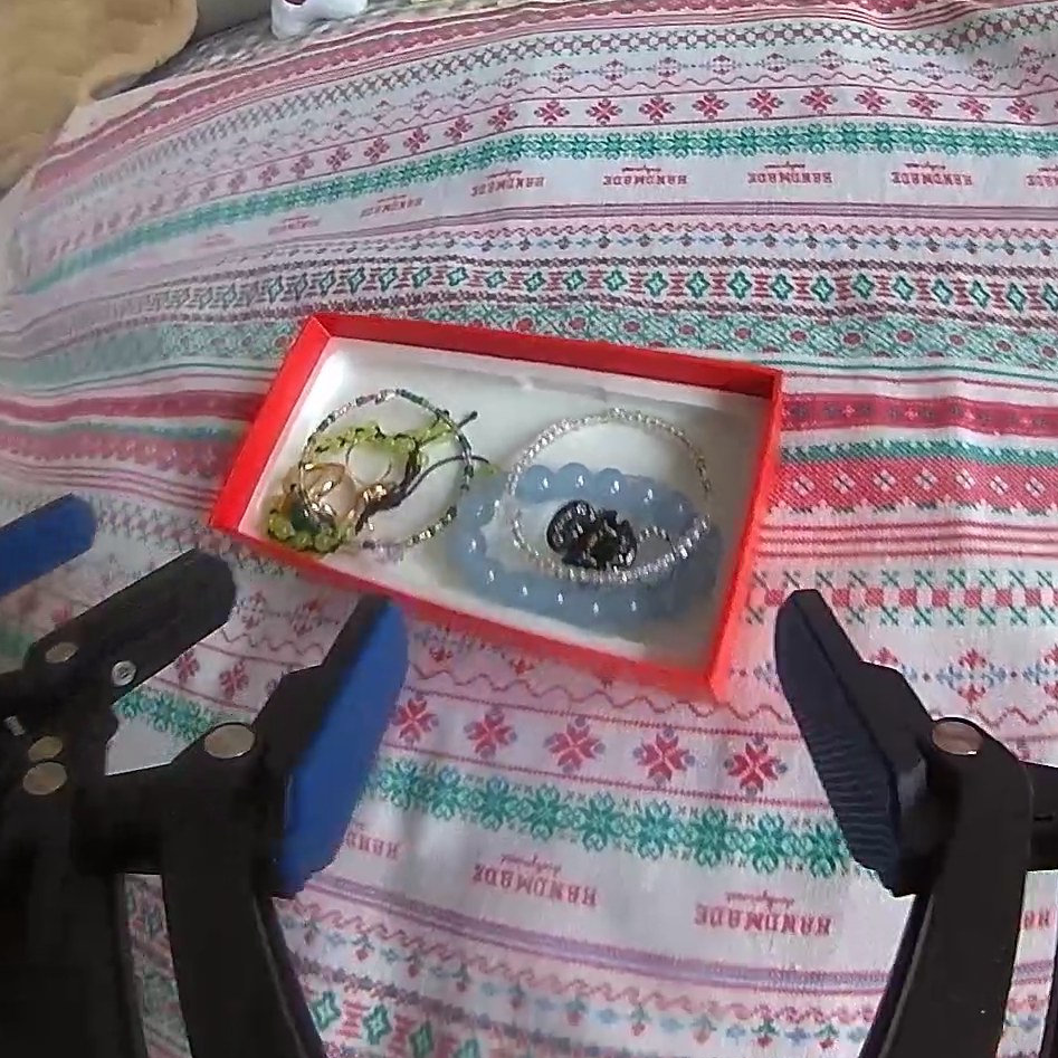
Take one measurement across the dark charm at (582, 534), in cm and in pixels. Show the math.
Actual span ≈ 2.6 cm
Edges: (549, 524), (636, 552)
Span in the image = √((636 − 549)² + (552 − 524)²) = 91 px
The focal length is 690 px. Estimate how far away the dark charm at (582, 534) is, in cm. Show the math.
Depth = focal length × actual span ÷ span in the image = 690 × 2.6 ÷ 91 = 19.7 cm
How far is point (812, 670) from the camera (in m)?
0.10
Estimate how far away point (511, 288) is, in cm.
30.7
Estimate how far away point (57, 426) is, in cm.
33.8
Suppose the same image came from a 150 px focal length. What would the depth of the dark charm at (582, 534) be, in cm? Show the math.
Depth = focal length × actual span ÷ span in the image = 150 × 2.6 ÷ 91 = 4.3 cm
